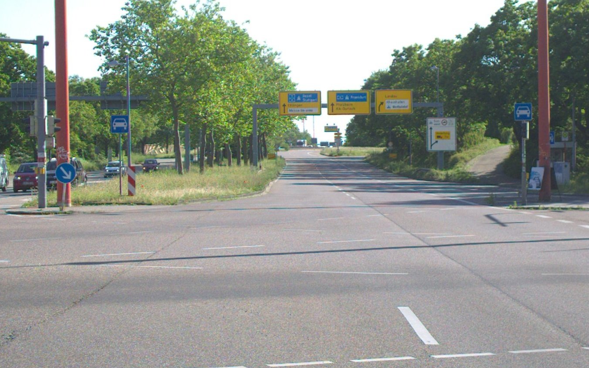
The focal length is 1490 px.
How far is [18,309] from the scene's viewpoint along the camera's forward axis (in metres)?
15.3

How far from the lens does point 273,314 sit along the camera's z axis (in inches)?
591

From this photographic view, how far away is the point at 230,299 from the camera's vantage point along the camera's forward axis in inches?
646

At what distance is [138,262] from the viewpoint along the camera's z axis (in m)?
22.1

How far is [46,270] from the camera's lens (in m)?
20.2

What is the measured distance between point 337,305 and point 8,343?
4350mm

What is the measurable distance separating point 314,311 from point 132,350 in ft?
11.2

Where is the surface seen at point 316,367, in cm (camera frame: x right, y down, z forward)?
(17, 139, 1136)

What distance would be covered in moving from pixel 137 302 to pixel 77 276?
12.2ft

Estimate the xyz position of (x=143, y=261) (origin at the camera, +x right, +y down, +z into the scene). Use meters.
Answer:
(-2.25, 1.14, 22.25)

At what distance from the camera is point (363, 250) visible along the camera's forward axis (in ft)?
82.4

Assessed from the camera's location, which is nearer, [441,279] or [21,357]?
[21,357]

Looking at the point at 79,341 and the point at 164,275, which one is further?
the point at 164,275

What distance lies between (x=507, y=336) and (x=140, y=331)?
10.8 ft

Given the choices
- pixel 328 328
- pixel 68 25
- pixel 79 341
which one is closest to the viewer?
pixel 79 341

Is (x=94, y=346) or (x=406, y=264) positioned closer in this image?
(x=94, y=346)

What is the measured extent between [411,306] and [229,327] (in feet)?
8.89

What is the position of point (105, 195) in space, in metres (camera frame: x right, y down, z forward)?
(-6.29, 0.37, 49.58)

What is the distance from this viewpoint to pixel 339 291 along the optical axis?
1762cm

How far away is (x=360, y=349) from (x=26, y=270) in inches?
351

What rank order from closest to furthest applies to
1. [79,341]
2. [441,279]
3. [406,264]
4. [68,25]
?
[79,341], [441,279], [406,264], [68,25]

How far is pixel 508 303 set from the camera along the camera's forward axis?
53.3 ft

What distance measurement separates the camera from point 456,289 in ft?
58.9
